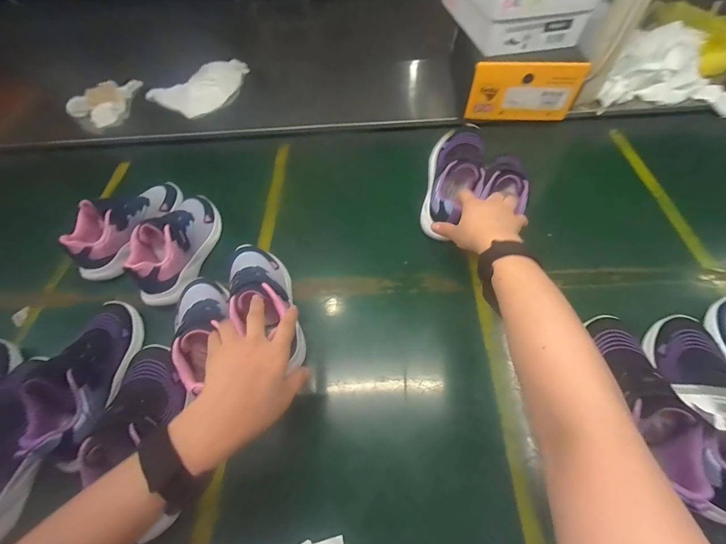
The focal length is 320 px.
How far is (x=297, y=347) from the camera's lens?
0.423 metres

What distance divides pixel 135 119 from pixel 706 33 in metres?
1.372

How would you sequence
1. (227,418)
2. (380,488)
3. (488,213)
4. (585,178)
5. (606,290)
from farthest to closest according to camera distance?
(585,178) → (606,290) → (488,213) → (380,488) → (227,418)

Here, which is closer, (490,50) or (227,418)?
(227,418)

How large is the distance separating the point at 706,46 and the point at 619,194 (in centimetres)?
39.5

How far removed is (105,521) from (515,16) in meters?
0.819

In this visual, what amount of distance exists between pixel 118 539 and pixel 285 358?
0.167 metres

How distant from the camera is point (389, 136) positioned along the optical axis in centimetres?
72.9

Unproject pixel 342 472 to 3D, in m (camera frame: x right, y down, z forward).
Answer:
(-0.024, 0.235, 0.377)

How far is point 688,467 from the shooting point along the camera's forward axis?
0.306 meters

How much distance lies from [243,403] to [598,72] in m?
0.833

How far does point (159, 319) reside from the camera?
48.9cm

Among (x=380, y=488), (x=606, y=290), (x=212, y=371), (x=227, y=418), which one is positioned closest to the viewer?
(x=227, y=418)

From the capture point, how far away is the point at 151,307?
0.484 meters

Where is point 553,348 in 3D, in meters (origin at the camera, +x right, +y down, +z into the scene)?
(0.139, 0.056, 0.234)

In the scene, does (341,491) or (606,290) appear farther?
(606,290)

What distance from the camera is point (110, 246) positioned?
51.4 cm

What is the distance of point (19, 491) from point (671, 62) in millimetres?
1254

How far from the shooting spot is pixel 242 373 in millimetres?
287

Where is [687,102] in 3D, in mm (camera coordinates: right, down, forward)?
(676, -354, 668)

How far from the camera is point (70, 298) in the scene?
51.9 centimetres

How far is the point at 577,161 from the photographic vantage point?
738 millimetres
